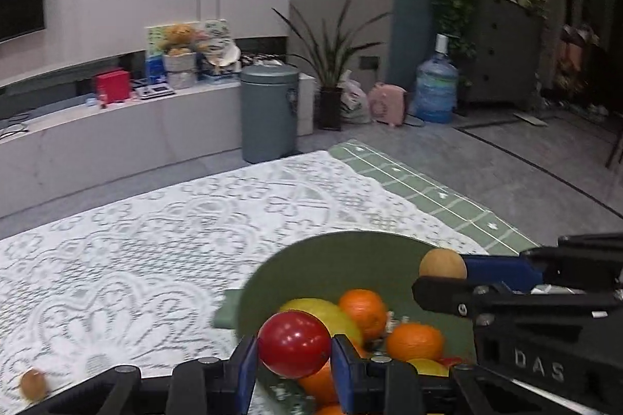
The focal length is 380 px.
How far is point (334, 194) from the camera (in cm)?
54.7
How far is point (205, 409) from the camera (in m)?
0.079
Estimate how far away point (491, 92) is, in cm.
250.7
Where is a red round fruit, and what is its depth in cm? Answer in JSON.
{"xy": [292, 342], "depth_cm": 14.6}
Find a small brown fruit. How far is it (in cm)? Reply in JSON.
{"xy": [440, 261], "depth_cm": 19.3}
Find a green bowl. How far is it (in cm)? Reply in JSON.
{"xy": [323, 266], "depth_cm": 32.1}
